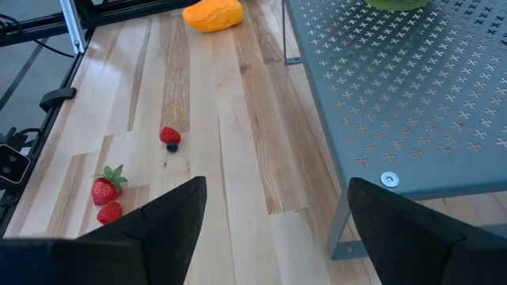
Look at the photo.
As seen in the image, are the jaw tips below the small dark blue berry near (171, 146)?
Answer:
yes
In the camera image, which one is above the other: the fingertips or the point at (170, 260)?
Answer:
the fingertips
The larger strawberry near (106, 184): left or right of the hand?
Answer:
left
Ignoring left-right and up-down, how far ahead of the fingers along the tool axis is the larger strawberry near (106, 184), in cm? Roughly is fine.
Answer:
17cm
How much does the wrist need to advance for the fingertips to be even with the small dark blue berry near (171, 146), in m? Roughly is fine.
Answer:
0.23m
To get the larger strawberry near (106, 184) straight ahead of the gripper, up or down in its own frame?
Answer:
down
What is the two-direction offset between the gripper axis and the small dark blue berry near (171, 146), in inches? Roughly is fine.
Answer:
left by 5in, down by 3in
